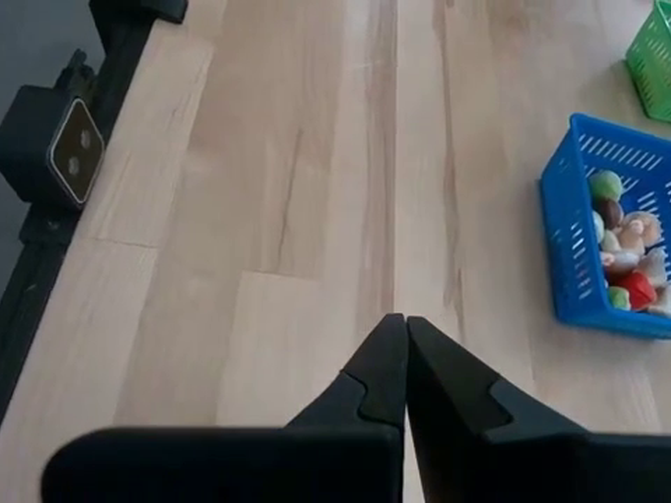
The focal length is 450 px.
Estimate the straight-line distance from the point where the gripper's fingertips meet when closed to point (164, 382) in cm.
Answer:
16.9

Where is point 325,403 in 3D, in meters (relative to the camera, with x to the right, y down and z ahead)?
(-0.001, 0.021, 0.064)

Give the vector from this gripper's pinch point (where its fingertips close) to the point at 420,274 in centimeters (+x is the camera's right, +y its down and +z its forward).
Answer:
(3.7, -0.4, 18.5)

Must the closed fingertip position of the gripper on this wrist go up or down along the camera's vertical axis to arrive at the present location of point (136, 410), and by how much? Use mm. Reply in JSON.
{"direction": "down", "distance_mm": 58}

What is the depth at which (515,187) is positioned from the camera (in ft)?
1.131

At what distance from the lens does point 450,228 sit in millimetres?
314

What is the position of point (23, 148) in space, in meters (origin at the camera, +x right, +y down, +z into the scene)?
(-0.142, -0.047, 0.216)

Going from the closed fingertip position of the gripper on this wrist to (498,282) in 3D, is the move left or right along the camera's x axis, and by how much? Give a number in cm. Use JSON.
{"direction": "right", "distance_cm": 9.4}

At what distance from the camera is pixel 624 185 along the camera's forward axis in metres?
0.353

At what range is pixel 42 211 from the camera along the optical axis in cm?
25.5

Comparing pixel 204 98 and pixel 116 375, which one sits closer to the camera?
pixel 116 375

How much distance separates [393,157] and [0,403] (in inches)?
10.43

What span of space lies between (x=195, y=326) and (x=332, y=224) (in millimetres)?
104

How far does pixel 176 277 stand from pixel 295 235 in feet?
0.240

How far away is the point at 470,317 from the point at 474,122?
0.559 ft

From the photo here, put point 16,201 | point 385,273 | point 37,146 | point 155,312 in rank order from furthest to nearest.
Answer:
point 16,201 → point 385,273 → point 155,312 → point 37,146

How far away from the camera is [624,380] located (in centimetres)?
29.3

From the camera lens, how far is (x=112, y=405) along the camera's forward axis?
0.735 feet

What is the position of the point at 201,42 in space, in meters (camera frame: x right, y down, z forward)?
(-0.096, -0.151, 0.336)

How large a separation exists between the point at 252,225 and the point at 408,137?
0.141 m

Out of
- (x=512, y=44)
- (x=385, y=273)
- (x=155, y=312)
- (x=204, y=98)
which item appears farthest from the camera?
(x=512, y=44)

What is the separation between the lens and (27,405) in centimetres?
21.7

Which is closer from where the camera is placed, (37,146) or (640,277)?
(37,146)

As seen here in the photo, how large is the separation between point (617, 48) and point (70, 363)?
1.847 ft

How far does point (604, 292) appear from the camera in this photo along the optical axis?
0.257 metres

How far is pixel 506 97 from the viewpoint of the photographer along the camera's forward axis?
38.9cm

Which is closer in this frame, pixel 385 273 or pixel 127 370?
pixel 127 370
